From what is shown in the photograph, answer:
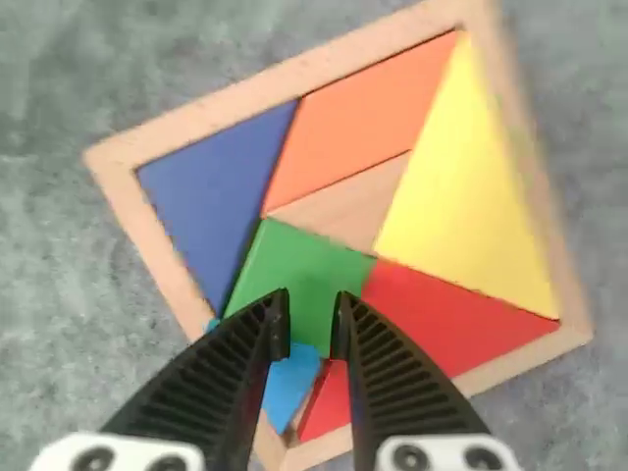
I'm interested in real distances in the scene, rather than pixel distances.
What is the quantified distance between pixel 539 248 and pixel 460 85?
0.193 ft

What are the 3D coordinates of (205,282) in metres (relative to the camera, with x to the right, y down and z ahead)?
(-0.036, 0.014, 0.135)

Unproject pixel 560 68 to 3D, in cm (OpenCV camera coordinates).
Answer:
(7.9, -5.6, 14.7)

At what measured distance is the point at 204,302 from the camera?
0.14 metres

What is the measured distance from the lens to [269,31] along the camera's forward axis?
133mm

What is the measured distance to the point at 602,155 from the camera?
15.5 centimetres

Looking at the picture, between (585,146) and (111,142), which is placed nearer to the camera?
(111,142)

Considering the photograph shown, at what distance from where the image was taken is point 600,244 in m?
0.16

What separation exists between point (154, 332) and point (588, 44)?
172 mm

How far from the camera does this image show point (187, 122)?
0.13 metres

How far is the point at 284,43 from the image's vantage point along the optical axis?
0.14 m

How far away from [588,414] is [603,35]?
0.14m

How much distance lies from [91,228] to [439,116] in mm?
111

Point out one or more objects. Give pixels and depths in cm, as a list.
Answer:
- green square (299, 260): 13.6 cm
- square wooden tray (294, 86): 12.8 cm
- smooth blue triangle (211, 206): 13.1 cm
- orange parallelogram (363, 118): 13.1 cm
- yellow triangle (461, 196): 13.9 cm
- red triangle (442, 319): 14.5 cm

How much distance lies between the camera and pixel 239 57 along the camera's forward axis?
0.439 feet

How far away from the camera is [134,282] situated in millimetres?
142

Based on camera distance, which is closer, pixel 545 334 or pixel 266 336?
pixel 266 336

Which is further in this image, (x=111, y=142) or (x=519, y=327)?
(x=519, y=327)
